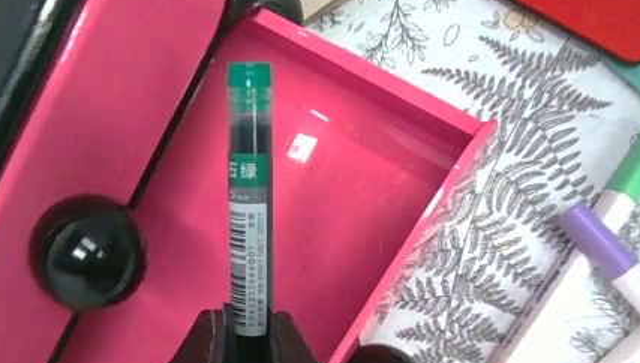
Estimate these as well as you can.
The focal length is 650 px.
Find the distance between the point at 81,269 and the camera. Measure in meters. Leave out the unit.
Answer: 0.151
From where this photo was taken, how far away is the point at 62,6 (meters)? Leave out the unit.
Answer: 0.139
Do you think the point at 618,266 or the point at 114,71 is closer to the camera?
Answer: point at 114,71
How far from the camera would you say the point at 502,99 is (meters)? Leave out the unit.
Answer: 0.291
Guess how far the point at 325,23 is from the lens. Measure in meters. Leave out the unit.
Answer: 0.320
